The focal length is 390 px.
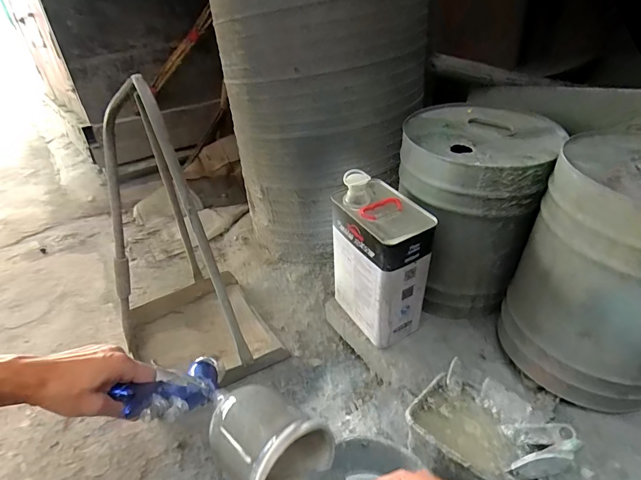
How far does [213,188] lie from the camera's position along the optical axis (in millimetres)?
1462

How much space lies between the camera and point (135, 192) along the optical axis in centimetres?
149.1

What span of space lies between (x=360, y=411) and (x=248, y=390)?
0.873 ft

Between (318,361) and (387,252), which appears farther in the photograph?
(318,361)

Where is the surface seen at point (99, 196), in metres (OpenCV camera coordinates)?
(-0.847, -0.167, 1.479)

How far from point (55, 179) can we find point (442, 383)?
72.18 inches

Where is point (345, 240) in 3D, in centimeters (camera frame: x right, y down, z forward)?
(4.3, 0.0, 65.9)

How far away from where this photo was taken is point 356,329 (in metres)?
0.76

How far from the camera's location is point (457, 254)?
65.9 centimetres

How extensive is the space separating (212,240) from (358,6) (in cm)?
76.7

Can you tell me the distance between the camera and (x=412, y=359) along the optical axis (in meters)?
0.69

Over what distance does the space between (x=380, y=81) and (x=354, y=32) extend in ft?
0.34

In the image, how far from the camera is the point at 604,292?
18.89 inches

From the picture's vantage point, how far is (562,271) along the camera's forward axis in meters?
0.53

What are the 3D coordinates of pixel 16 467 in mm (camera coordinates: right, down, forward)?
(-499, 374, 633)

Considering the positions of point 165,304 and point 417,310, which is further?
point 165,304

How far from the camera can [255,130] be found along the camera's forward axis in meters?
0.85

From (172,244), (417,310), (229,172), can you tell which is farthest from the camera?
(229,172)

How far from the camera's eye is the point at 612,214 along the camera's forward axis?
431 mm

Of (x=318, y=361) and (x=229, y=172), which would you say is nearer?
(x=318, y=361)

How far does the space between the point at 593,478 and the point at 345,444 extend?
1.090 feet

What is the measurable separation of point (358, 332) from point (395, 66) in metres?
0.53

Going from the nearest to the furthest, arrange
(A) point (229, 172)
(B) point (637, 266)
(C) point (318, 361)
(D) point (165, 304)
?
(B) point (637, 266), (C) point (318, 361), (D) point (165, 304), (A) point (229, 172)
